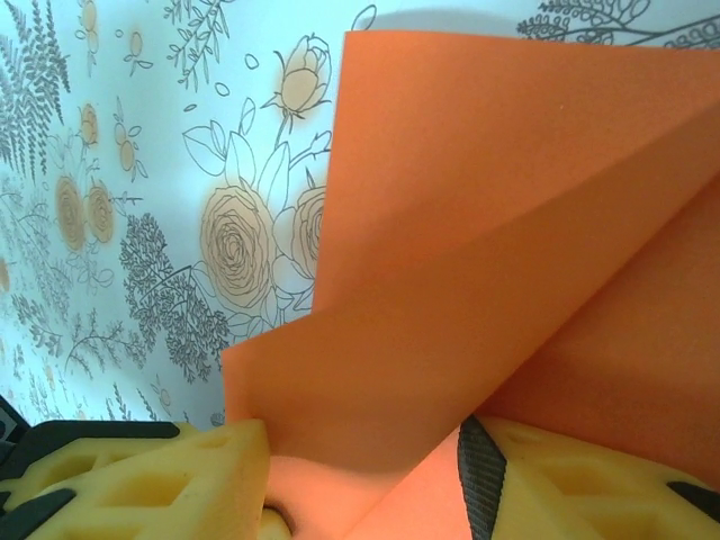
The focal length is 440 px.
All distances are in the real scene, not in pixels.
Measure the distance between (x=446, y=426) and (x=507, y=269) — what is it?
35 mm

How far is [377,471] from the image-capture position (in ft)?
0.314

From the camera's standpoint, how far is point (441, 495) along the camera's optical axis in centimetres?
9.9

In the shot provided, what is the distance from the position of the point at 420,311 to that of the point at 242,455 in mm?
40

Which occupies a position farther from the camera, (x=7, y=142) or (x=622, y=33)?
(x=7, y=142)

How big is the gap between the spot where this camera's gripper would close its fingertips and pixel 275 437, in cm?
2.0

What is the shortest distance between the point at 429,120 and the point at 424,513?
0.288 ft

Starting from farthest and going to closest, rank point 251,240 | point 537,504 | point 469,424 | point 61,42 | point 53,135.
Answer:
point 53,135
point 61,42
point 251,240
point 469,424
point 537,504

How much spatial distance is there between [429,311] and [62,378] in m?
0.300

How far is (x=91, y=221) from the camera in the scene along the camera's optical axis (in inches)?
8.31

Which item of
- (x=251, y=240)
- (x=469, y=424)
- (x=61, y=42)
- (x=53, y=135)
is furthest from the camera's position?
(x=53, y=135)

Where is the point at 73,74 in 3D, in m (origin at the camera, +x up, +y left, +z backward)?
(0.089, 0.133, -0.199)

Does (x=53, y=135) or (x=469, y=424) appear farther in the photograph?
(x=53, y=135)

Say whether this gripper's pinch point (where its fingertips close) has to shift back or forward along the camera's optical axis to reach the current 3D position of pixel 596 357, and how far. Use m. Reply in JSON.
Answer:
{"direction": "back", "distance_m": 0.019}

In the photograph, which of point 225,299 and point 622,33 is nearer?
point 622,33

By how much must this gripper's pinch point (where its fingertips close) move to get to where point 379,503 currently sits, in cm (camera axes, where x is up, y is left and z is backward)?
(-2.4, -0.3, -1.8)

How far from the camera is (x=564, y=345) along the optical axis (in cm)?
7.7

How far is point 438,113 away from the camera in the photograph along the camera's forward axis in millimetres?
84

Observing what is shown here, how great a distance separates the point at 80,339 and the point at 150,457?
0.217m

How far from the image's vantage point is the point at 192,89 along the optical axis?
14.0cm

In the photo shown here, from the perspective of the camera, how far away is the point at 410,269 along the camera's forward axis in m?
0.094

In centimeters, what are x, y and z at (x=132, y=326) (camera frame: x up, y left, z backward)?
(-2.6, 10.6, -20.0)

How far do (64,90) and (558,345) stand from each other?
24.3 centimetres

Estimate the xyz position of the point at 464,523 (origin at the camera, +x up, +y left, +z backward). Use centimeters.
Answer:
(-5.6, -2.2, -9.7)

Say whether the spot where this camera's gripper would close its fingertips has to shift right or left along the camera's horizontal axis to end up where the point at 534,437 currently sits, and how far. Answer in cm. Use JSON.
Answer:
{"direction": "right", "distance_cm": 2.9}

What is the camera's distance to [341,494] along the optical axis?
0.335 ft

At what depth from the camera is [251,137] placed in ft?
0.412
